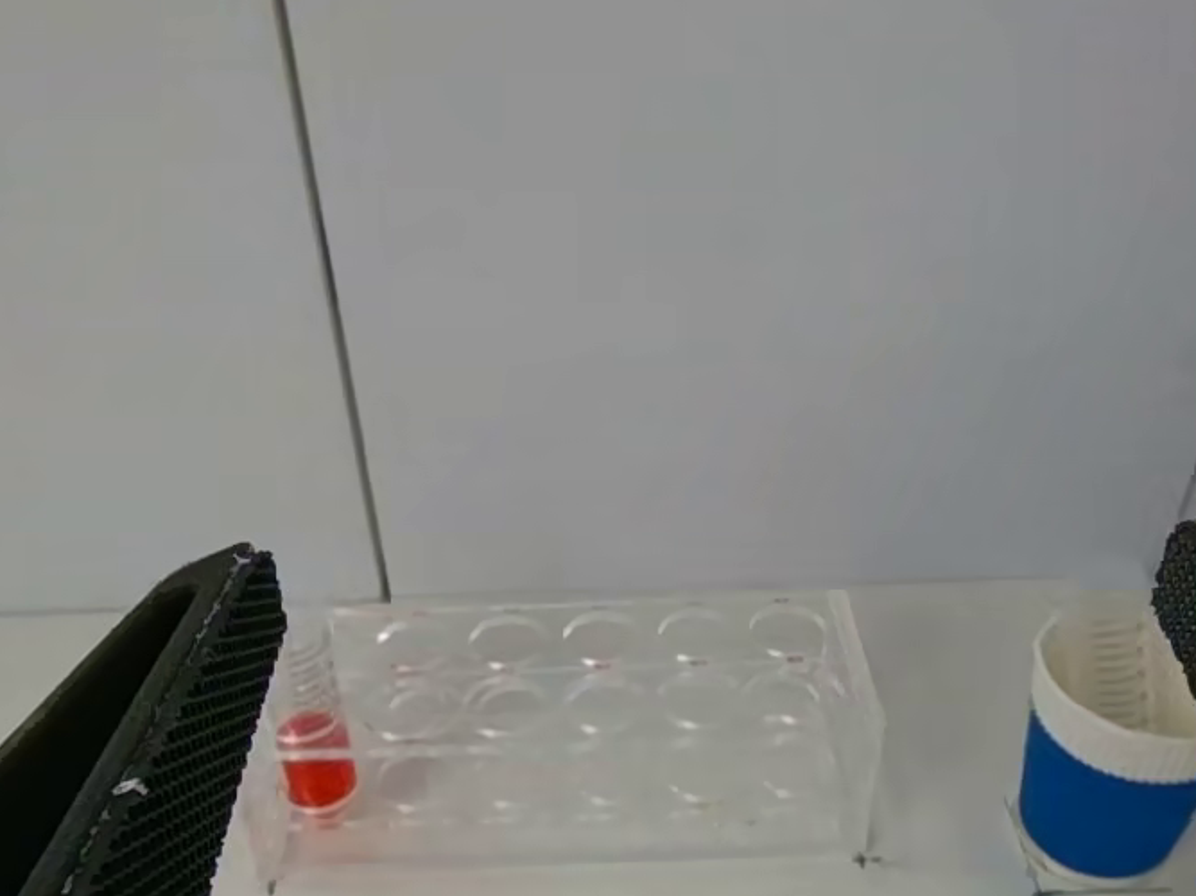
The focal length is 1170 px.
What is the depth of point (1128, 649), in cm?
42.1
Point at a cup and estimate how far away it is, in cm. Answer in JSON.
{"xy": [1118, 767], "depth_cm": 39.6}
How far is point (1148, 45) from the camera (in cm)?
44.0
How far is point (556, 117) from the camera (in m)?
0.446
